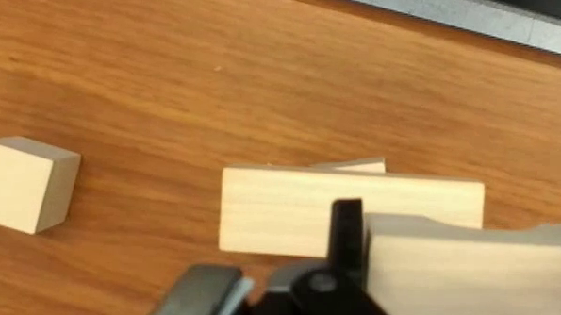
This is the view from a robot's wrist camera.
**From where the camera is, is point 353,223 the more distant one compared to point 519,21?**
Nope

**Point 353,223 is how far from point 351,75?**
15.3 cm

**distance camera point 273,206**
23.8 cm

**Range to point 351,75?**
28.9 cm

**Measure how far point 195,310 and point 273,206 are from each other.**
12.5 cm

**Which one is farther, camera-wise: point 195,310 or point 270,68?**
Point 270,68

